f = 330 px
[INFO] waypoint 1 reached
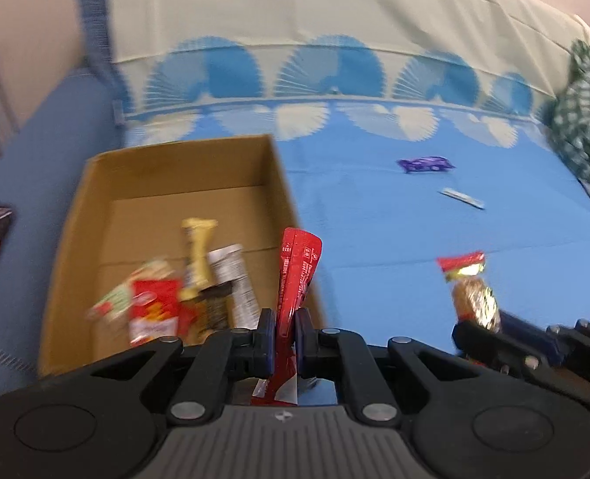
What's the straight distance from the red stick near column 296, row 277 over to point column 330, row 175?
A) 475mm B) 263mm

A

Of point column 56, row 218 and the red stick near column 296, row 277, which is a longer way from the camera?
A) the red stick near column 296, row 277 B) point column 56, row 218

B

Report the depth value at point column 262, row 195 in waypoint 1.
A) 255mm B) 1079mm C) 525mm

C

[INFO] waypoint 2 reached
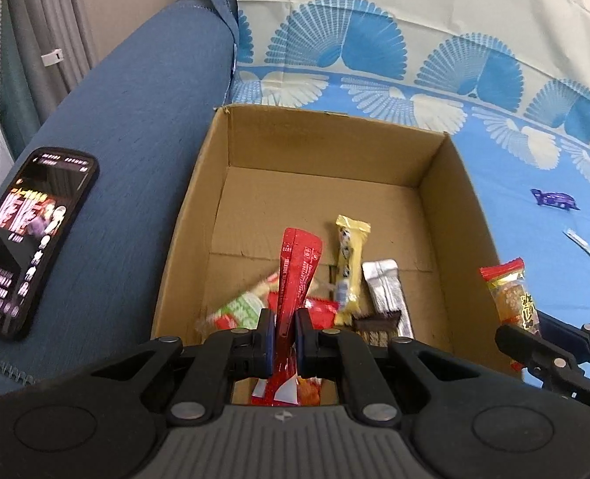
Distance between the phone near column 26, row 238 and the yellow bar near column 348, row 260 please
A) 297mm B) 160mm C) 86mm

A

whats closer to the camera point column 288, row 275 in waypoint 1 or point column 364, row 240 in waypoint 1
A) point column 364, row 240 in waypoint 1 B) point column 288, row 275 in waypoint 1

B

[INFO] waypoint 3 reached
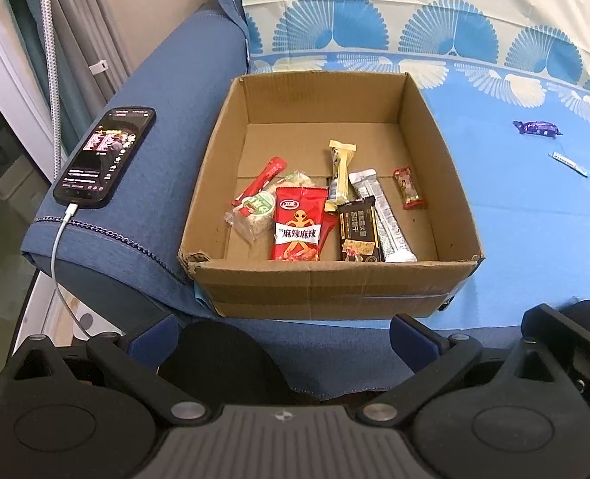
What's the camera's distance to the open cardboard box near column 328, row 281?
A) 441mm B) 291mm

B

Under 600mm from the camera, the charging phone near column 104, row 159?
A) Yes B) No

A

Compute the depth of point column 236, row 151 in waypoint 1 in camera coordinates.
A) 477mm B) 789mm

A

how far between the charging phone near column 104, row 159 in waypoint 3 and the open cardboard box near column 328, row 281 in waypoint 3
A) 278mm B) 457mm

A

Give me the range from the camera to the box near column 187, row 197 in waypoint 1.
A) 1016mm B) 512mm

B

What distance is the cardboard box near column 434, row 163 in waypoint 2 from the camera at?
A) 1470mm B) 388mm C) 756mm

B

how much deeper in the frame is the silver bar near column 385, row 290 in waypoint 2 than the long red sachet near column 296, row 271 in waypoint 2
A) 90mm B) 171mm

B

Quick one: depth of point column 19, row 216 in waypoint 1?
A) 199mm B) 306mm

B

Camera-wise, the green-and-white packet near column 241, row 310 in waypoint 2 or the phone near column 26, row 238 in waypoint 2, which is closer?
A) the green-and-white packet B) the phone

B

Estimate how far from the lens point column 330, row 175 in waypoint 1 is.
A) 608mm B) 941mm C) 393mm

A

